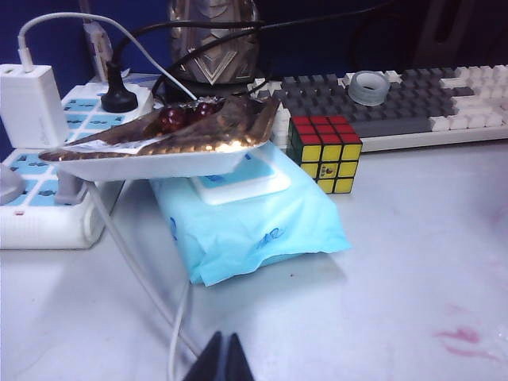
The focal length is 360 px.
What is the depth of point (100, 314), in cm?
23.8
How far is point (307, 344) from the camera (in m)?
0.225
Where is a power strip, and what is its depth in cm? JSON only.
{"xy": [36, 222], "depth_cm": 27.0}
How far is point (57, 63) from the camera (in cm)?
43.3
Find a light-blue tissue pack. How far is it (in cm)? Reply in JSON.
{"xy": [225, 241], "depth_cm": 24.0}
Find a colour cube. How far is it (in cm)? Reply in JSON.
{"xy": [323, 144], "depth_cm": 31.6}
